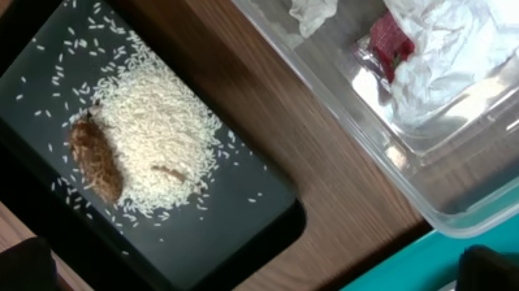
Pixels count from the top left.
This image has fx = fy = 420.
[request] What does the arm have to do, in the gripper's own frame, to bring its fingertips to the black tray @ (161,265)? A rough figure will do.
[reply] Left by 9 cm, down by 22 cm, forward by 21 cm
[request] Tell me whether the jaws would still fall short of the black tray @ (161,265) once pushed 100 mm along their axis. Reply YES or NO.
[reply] YES
